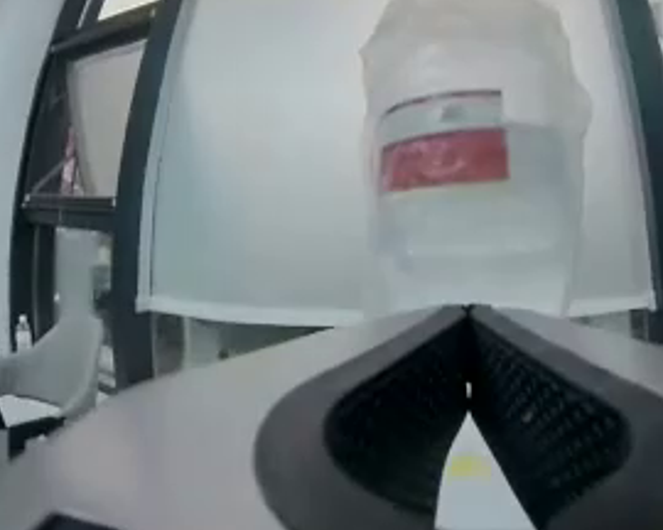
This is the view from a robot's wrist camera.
**Question:** Which is at a greater distance from the camera, the point at [195, 40] or the point at [435, 94]?
**Answer:** The point at [195, 40].

**Question:** What is the distance between the camera and the point at [497, 266]? In millimetres, please. A rough figure will do. Don't use digits.
**Answer:** Three hundred thirty-four millimetres.

**Question:** Under 500 millimetres from the camera, the point at [507, 303]?
**Answer:** Yes.

**Question:** Is the point at [472, 150] set back farther from the camera than the point at [160, 143]?
**Answer:** No.

**Question:** How far does the point at [182, 222] lie from the point of view of this shot? In millimetres, please. A rough figure will do. Don't use digits.
**Answer:** One thousand three hundred thirty-three millimetres.

